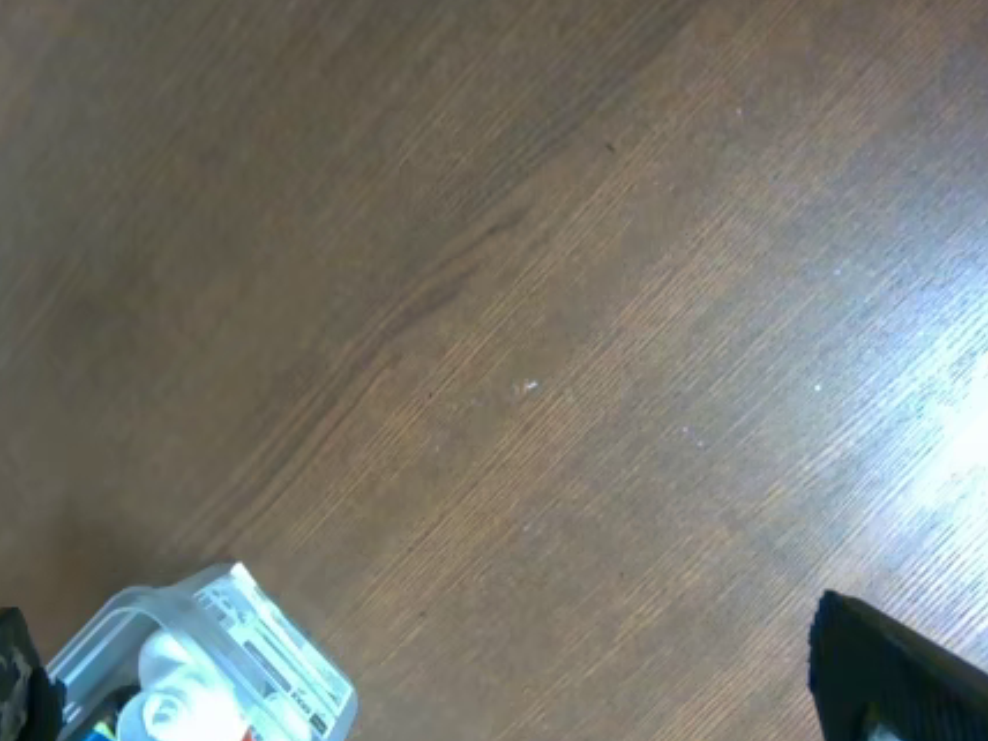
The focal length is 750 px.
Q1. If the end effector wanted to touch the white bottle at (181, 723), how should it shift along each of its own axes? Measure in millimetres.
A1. Move 100 mm left, 223 mm down and 178 mm forward.

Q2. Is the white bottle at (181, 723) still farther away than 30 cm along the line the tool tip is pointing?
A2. no

